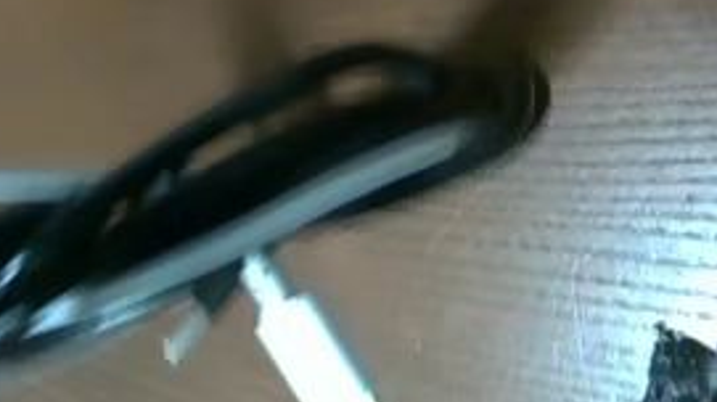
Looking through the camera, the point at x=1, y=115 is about 0.303 m away.
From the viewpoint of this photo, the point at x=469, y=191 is 0.196 m away.
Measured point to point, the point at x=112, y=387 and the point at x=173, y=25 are 0.142 m apart.
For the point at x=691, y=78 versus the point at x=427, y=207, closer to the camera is the point at x=691, y=78.
